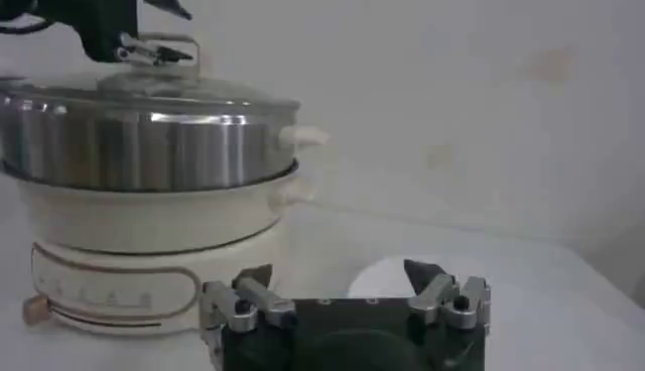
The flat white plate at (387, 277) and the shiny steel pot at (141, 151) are 31.7 cm apart.
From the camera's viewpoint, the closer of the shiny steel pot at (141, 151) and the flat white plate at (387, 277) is the shiny steel pot.
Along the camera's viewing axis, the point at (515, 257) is 57.3 cm out.
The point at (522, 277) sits 50.2 cm from the camera.
